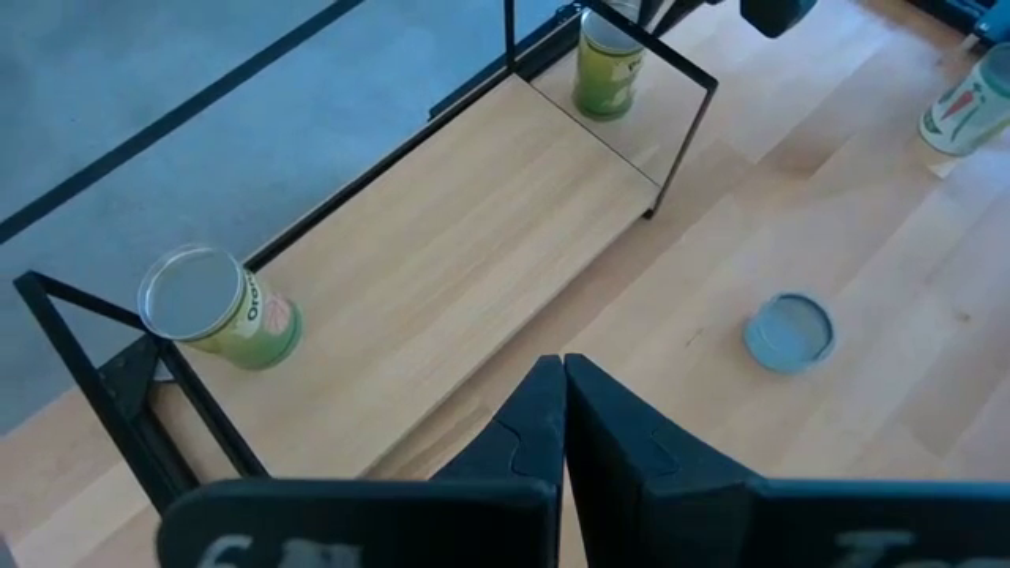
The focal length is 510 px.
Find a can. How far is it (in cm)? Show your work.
Pixel: (209, 306)
Opposite edges: (146, 275), (300, 335)
Span in the image = sqrt((300 - 146)^2 + (335 - 275)^2) = 165 px
Actual span ≈ 11.6 cm
Depth = focal length * actual span / span in the image = 510 * 11.6 / 165 = 35.9 cm
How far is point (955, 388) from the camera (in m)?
0.442
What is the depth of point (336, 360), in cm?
41.9
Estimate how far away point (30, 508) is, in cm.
42.2
